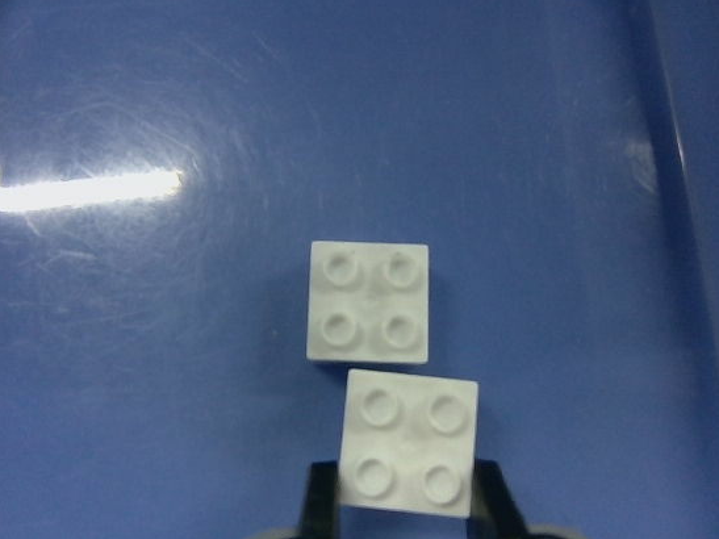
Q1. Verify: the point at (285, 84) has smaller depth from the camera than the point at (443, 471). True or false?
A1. false

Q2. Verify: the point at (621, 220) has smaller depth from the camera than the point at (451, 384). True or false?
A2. false

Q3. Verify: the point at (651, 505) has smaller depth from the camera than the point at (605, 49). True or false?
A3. true

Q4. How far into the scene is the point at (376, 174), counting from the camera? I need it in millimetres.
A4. The camera is 192 millimeters from the point at (376, 174).

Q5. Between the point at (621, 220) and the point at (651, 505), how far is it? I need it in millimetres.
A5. Around 85 millimeters, point to point.

